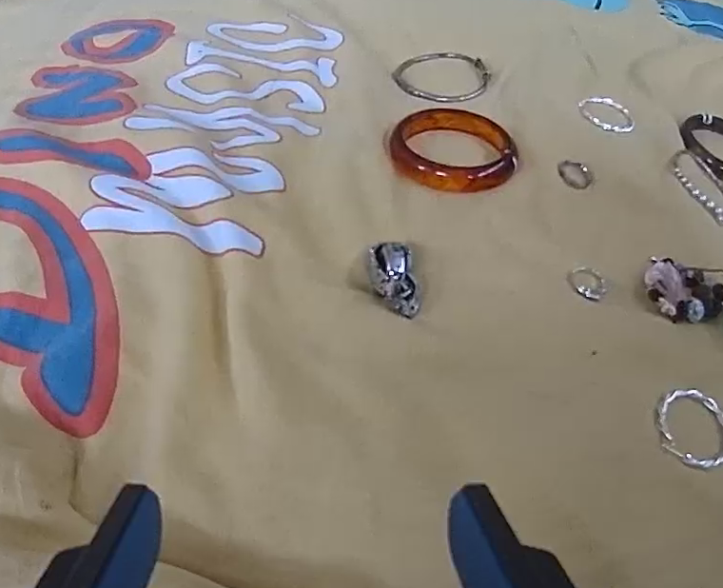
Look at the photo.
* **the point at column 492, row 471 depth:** 200 millimetres
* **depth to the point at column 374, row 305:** 250 millimetres
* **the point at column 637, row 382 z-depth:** 229 millimetres
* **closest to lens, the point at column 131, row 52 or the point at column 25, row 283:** the point at column 25, row 283
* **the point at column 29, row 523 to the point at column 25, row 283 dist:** 129 millimetres
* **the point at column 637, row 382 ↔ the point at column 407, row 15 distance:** 375 millimetres
